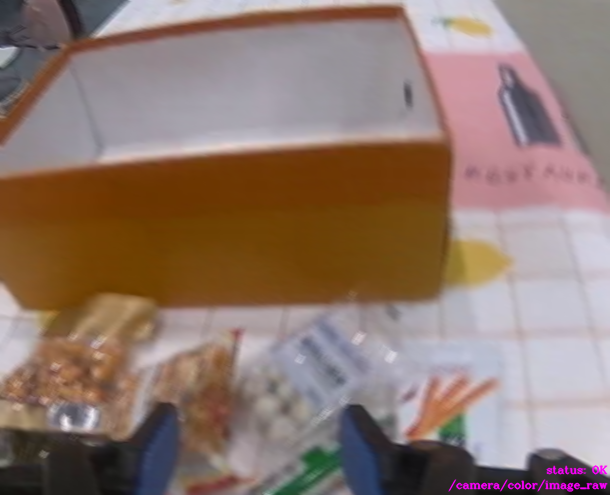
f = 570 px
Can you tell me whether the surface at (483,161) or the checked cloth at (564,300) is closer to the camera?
the checked cloth at (564,300)
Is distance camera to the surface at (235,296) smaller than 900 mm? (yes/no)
yes
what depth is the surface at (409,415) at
286 mm
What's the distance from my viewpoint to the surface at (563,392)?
295 mm
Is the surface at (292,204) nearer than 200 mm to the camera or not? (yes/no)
no
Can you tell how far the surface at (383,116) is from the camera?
501 mm
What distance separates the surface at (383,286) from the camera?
350 mm
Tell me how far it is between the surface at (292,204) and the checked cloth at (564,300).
184 mm
